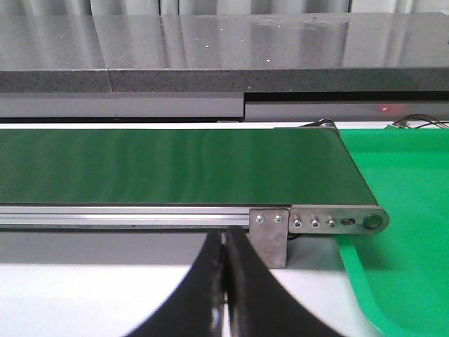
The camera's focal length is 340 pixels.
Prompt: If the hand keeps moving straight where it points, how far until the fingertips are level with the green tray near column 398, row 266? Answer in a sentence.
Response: The green tray near column 398, row 266 lies ahead of the gripper tips, along the gripper axis, by 16.7 centimeters.

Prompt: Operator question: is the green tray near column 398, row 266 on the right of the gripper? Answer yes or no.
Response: Yes

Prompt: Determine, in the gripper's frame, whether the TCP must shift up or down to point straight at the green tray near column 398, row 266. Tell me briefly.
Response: It's down in the gripper's frame.

